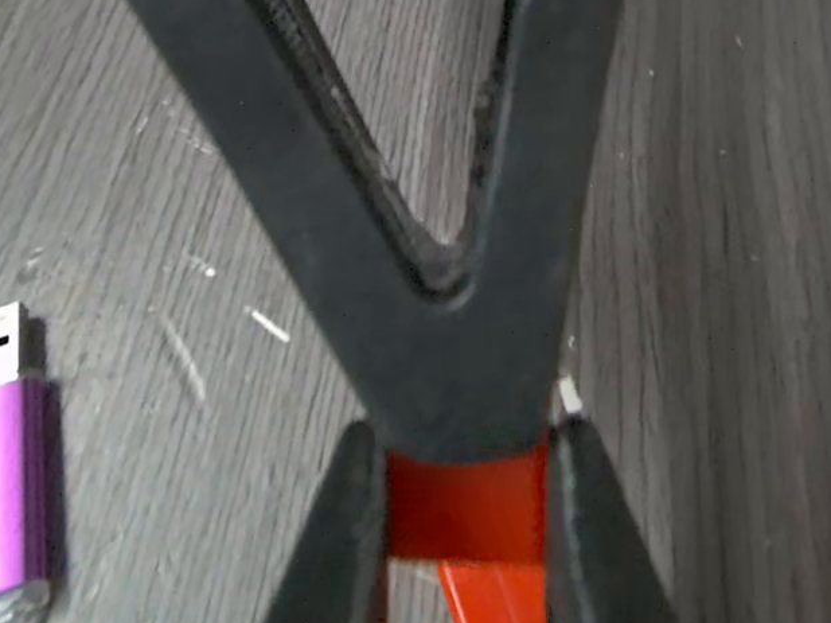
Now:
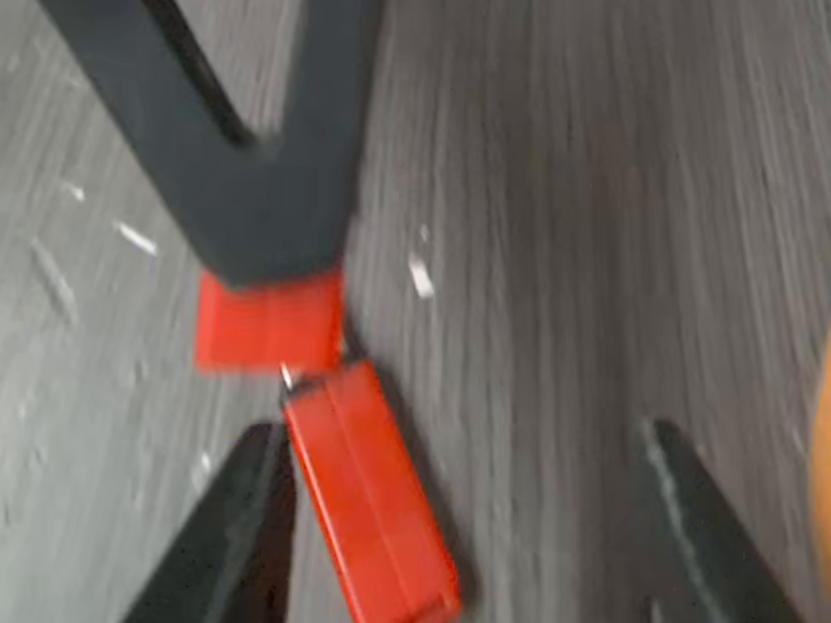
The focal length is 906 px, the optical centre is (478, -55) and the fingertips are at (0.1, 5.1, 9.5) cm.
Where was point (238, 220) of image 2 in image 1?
[425, 379]
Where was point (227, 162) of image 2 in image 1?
[412, 311]
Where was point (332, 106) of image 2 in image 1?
[535, 256]
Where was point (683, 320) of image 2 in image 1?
out of view
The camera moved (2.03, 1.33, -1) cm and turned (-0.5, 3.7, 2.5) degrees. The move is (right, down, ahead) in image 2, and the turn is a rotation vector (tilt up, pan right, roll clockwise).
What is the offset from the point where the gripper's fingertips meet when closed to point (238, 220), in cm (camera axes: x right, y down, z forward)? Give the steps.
Same point in image 1: (425, 379)
Lens distortion: small
Corrected for the turn = (425, 379) rotated by (0.5, -3.7, -2.5) degrees = (385, 375)
Shift in y = 375 − 220 = 155 px
Pixels from centre = 375 − (-55) = 430 px
Depth = (focal length × move down − pixels from centre × move ahead) / shift = (906 × 1.33 − 430 × (-1)) / 155 = (1204.98 − (-430)) / 155 = 1634.98 / 155 = 10.5 cm
Right of the camera ≈ -2.8 cm
Down from the camera ≈ 3.0 cm
Offset = (right, down, depth) − fingertips = (-2.8, 3.0, 10.5) − (0.1, 5.1, 9.5) = (-2.9, -2.1, 1.0) cm
Between the fingers? no
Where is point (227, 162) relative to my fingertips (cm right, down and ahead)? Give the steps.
Same point in image 1: (412, 311)
Lens distortion: small
Corrected for the turn = (412, 311) rotated by (0.5, -3.7, -2.5) degrees = (369, 308)
Shift in y = 308 − 162 = 146 px
Pixels from centre = 308 − (-55) = 363 px
Depth = (focal length × move down − pixels from centre × move ahead) / shift = (906 × 1.33 − 363 × (-1)) / 146 = (1204.98 − (-363)) / 146 = 1567.98 / 146 = 10.7 cm
Right of the camera ≈ -3.0 cm
Down from the camera ≈ 2.4 cm
Offset = (right, down, depth) − fingertips = (-3.0, 2.4, 10.7) − (0.1, 5.1, 9.5) = (-3.1, -2.7, 1.2) cm
Between the fingers? no
